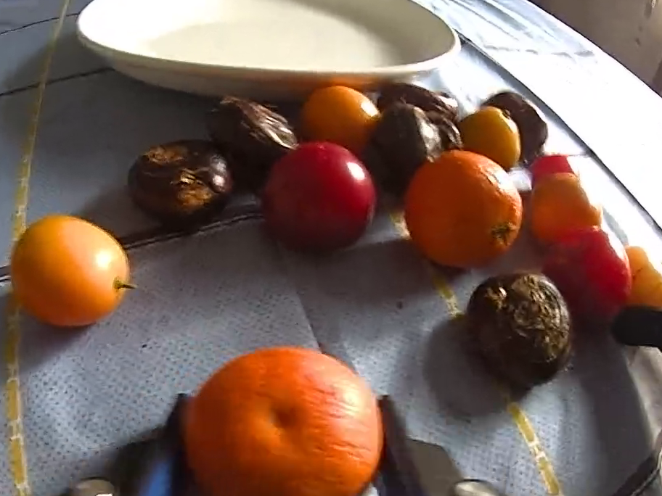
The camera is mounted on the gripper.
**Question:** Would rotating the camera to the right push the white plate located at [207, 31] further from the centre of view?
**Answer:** yes

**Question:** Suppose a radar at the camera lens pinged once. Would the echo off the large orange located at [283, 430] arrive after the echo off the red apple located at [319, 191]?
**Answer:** no

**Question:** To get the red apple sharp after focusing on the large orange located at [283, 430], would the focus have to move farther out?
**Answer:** yes

